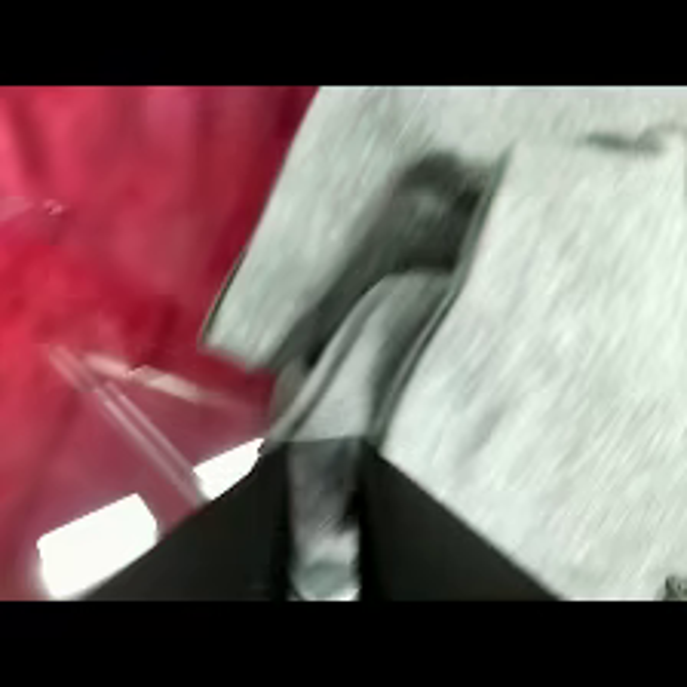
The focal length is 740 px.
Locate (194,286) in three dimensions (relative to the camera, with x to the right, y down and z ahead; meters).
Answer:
(-0.029, -0.016, 0.169)

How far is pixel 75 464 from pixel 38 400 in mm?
19

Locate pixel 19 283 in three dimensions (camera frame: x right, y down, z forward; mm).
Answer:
(-60, -14, 147)

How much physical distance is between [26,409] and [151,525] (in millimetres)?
48

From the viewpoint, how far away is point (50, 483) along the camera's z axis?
6.58 inches

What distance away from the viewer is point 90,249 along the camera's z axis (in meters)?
0.153

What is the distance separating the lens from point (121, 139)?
0.148m

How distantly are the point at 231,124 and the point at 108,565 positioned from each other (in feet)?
0.365

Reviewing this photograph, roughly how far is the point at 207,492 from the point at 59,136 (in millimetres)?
97

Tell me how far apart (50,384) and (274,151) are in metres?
0.072

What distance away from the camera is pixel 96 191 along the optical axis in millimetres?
149

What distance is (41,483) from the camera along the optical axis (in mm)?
166

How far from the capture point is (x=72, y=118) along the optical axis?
0.141m

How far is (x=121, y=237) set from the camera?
155 mm

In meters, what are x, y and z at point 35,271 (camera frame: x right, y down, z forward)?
(-0.057, -0.017, 0.148)

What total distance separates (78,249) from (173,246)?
0.82 inches

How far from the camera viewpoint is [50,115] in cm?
13.9

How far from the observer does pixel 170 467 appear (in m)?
0.185
